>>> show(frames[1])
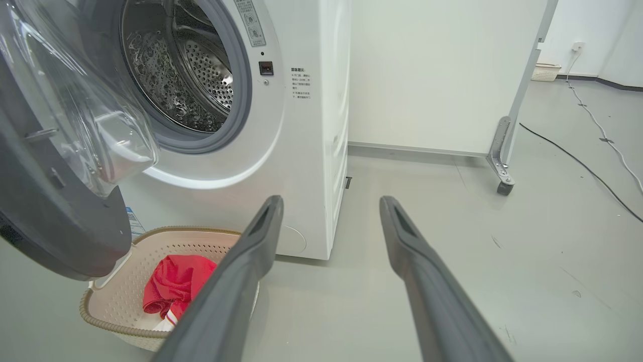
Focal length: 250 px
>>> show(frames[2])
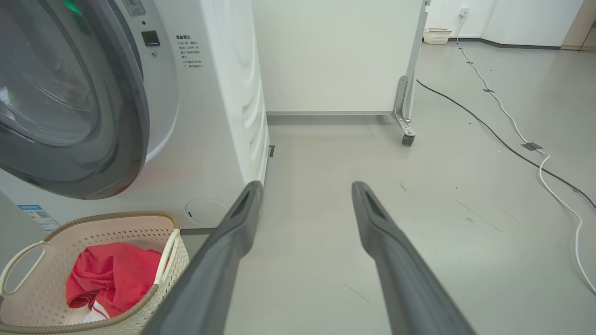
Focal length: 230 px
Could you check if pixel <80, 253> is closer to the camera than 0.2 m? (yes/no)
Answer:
no
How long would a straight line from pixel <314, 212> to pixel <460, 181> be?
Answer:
0.513 m
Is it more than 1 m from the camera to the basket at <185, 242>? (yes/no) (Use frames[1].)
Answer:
no
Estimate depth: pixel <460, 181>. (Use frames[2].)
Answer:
0.756 m
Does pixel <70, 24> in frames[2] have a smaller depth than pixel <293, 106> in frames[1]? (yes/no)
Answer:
yes
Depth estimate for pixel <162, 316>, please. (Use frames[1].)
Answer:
0.493 m
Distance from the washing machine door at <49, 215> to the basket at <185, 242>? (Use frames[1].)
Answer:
0.371 m
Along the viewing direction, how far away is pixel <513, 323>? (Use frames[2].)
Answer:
0.425 m
